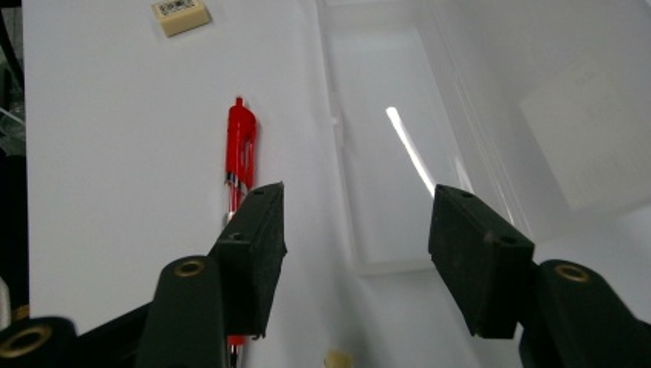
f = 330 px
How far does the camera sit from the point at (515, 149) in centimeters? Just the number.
18.3
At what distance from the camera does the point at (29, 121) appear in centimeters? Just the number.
20.3
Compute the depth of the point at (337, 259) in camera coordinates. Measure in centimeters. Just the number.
15.8
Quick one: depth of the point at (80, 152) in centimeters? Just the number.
19.1
